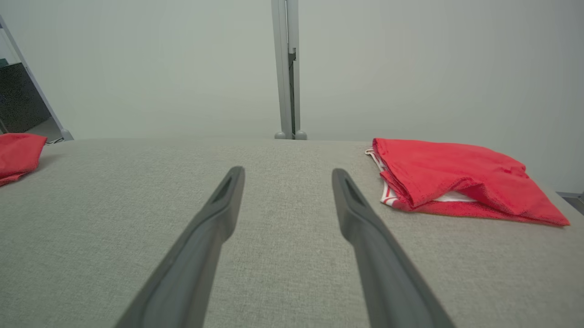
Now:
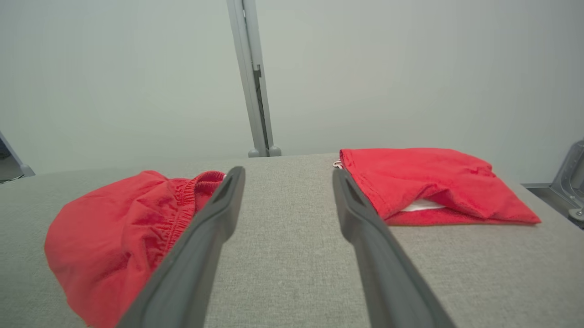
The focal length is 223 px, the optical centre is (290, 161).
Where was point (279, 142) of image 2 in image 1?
[306, 126]
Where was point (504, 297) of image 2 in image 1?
[527, 287]
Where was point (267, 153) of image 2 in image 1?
[293, 137]
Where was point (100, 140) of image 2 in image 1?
[136, 111]
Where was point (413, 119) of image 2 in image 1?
[445, 115]
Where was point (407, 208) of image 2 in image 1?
[439, 198]
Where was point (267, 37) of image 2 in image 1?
[306, 20]
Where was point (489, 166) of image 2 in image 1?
[523, 167]
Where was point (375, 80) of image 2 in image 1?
[411, 72]
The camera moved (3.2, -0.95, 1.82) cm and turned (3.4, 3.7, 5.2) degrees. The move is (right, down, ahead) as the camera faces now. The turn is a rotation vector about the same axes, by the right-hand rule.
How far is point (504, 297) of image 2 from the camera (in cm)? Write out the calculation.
Match in image 1: (527, 287)
Lens distortion: too large to triangulate
Depth ≈ 17.8 cm
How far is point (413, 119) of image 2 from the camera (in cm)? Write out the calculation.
Match in image 1: (445, 115)
Lens distortion: small
Without the rotation = (445, 115) rotated by (-3.4, -3.7, -5.2) degrees = (419, 118)
Shift in x = 419 - 413 = 6 px, too small to triangulate
Depth ≈ 67.2 cm
